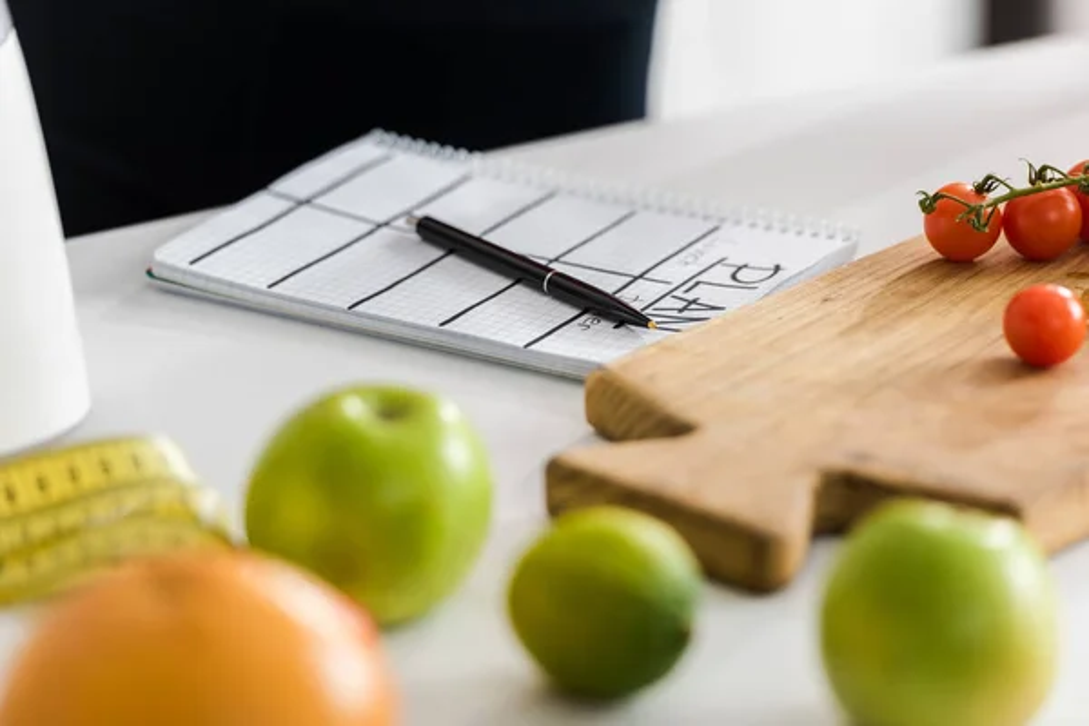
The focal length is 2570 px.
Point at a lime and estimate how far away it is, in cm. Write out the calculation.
Pixel: (605, 601)
Opposite edges: (545, 672), (668, 527)
Apparent size = √((668 - 545)² + (672 - 527)²) = 190 px
Physical size ≈ 5.2 cm
Depth = focal length × physical size / apparent size = 2570 × 5.2 / 190 = 70.3 cm
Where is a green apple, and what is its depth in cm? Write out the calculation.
Pixel: (374, 496)
Opposite edges: (256, 461), (487, 530)
Apparent size = √((487 - 256)² + (530 - 461)²) = 241 px
Physical size ≈ 6.8 cm
Depth = focal length × physical size / apparent size = 2570 × 6.8 / 241 = 72.5 cm
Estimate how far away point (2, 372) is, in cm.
83.7
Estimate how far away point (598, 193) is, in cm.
107.9
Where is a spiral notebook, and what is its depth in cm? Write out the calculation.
Pixel: (498, 202)
Opposite edges: (166, 245), (852, 256)
Apparent size = √((852 - 166)² + (256 - 245)²) = 686 px
Physical size ≈ 26.9 cm
Depth = focal length × physical size / apparent size = 2570 × 26.9 / 686 = 100.8 cm
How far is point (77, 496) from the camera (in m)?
0.782
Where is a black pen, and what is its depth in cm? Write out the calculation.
Pixel: (527, 271)
Opposite edges: (407, 220), (656, 327)
Apparent size = √((656 - 407)² + (327 - 220)²) = 271 px
Physical size ≈ 10.3 cm
Depth = focal length × physical size / apparent size = 2570 × 10.3 / 271 = 97.7 cm
